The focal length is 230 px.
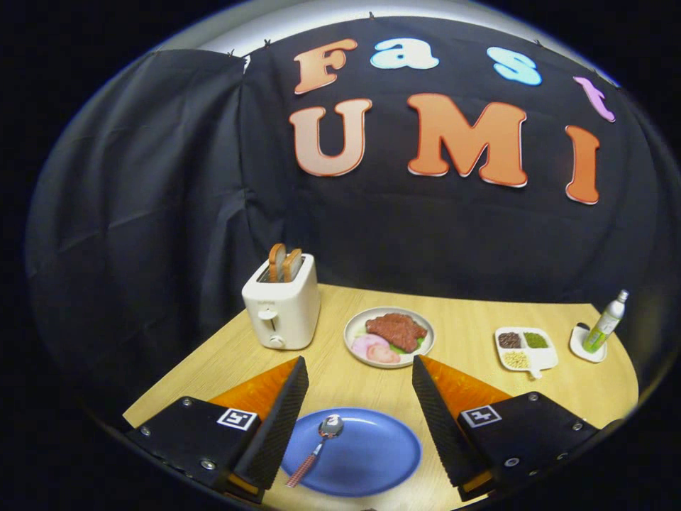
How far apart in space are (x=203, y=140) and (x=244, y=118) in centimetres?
21.4

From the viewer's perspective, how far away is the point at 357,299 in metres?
0.684

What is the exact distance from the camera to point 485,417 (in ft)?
0.172

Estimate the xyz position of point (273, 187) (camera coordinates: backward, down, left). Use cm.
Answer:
(-87.9, -31.4, 27.4)

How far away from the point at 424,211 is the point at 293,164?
51.1 centimetres

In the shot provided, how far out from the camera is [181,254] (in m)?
0.741

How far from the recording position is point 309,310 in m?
0.492

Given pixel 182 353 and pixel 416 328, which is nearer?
pixel 416 328

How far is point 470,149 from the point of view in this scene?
522 mm

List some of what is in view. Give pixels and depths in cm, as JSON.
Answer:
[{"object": "light wooden bench", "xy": [468, 312], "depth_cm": 54.8}]

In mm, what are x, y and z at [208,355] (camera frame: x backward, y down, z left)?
(-424, 257, 311)

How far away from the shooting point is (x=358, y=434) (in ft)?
0.804

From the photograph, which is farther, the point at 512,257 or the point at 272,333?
the point at 512,257

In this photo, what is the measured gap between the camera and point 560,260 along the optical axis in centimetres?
50.0

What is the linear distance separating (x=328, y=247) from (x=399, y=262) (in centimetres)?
27.2

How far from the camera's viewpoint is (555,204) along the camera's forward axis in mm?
456

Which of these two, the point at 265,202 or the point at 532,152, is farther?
the point at 265,202

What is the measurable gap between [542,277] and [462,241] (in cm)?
33.1
